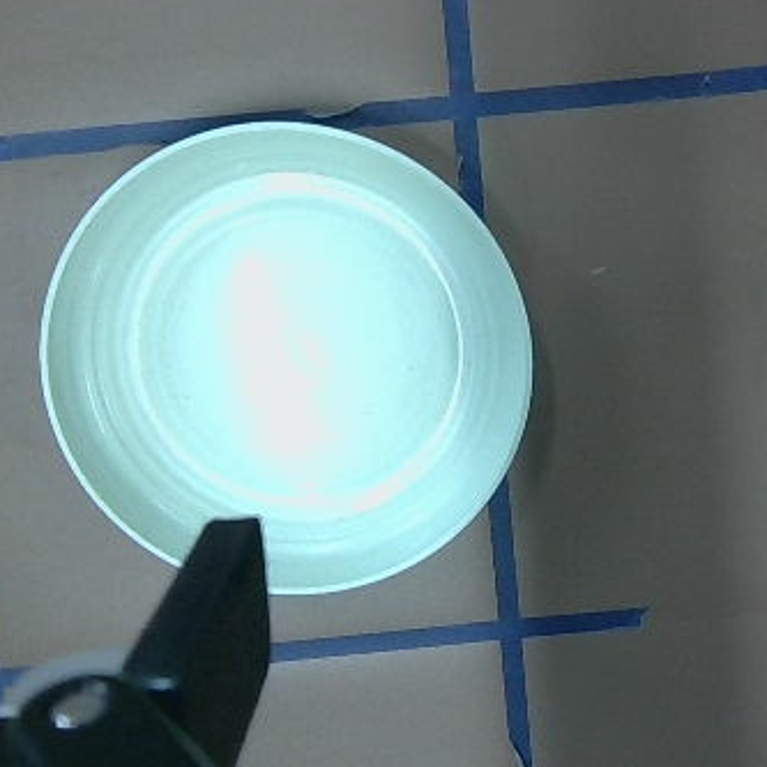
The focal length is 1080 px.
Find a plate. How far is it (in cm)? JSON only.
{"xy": [289, 337], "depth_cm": 45.4}
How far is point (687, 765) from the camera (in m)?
0.515
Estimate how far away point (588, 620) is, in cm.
49.6
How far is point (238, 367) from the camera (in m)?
0.456
